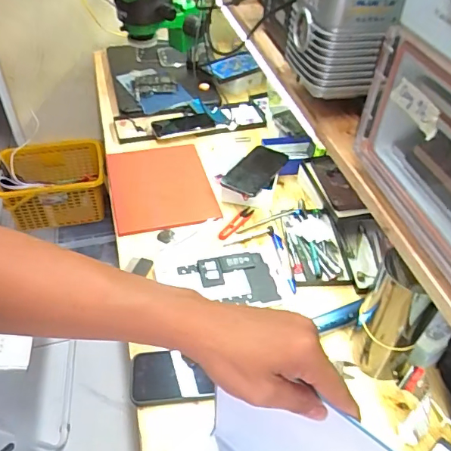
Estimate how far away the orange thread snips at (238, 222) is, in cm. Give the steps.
Opposite edges: (220, 240), (252, 208)
Actual size across the view ≈ 8.2 cm
Size in pixels = √((252 - 220)² + (240 - 208)²) = 45 px
Focal length ≈ 450 px
Depth = focal length · actual size / size in pixels = 450 · 8.2 / 45 = 82.0 cm
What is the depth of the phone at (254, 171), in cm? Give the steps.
Opposite edges: (235, 191), (280, 152)
Actual size across the view ≈ 11.7 cm
Size in pixels = √((280 - 235)² + (191 - 152)²) = 60 px
Depth = focal length · actual size / size in pixels = 450 · 11.7 / 60 = 87.8 cm
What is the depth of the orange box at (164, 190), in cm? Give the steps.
Opposite edges: (110, 197), (209, 181)
Actual size across the view ≈ 20.2 cm
Size in pixels = √((209 - 110)² + (197 - 181)²) = 100 px
Depth = focal length · actual size / size in pixels = 450 · 20.2 / 100 = 90.9 cm
